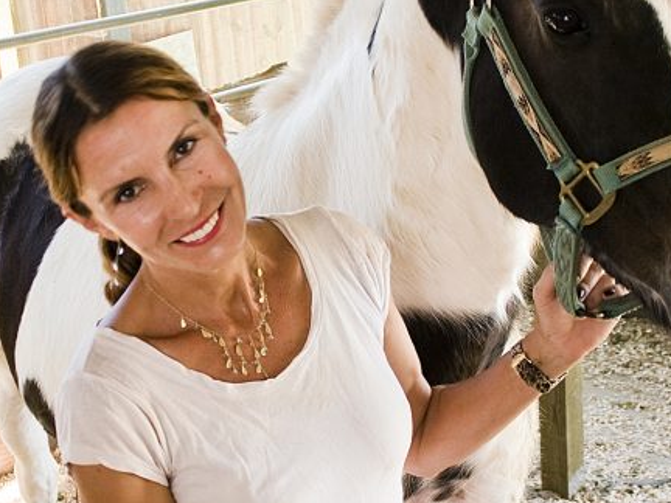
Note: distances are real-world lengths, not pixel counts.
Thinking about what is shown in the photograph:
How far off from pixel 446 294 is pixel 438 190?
139 mm

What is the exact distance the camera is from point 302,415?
1.01 meters

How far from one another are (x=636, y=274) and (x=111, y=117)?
1.84ft

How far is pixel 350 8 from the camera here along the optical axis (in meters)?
1.49

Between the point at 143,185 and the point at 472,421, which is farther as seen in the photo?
the point at 472,421

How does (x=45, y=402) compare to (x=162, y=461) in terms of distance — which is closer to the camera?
(x=162, y=461)

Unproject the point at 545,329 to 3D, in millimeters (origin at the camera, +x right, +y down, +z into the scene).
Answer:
(229, 85, 1162)

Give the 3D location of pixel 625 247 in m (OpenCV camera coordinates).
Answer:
(0.30, 0.00, 1.11)

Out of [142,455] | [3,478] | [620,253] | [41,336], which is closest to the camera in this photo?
[142,455]

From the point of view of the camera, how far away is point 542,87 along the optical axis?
1128 mm

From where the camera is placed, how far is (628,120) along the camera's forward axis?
1068 millimetres

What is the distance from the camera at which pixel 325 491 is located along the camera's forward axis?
101cm

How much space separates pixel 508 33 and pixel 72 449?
0.62 meters

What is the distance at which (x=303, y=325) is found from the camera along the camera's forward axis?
3.47 ft

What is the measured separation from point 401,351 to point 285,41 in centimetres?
506

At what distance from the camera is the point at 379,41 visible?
1340 mm

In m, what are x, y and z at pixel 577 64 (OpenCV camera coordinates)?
(0.25, -0.19, 1.10)

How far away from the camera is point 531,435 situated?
177cm

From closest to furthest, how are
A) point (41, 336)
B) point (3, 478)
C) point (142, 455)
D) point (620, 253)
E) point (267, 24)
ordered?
point (142, 455) → point (620, 253) → point (41, 336) → point (3, 478) → point (267, 24)

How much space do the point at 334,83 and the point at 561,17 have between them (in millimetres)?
421

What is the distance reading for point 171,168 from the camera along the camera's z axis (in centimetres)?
98

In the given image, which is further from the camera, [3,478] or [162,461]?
[3,478]

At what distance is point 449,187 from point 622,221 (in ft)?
0.86
